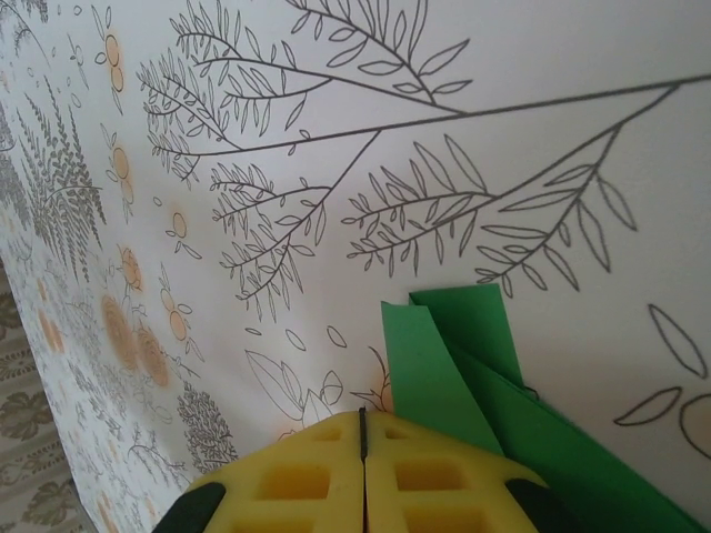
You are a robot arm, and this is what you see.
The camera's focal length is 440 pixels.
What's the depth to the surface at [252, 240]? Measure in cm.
About 10.7 cm.
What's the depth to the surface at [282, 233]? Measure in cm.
About 9.8 cm.
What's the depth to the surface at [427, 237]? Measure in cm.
About 7.1 cm.
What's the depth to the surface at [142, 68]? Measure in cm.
About 12.3 cm.
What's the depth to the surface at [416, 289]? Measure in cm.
About 7.5 cm.
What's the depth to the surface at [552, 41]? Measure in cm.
About 5.1 cm.
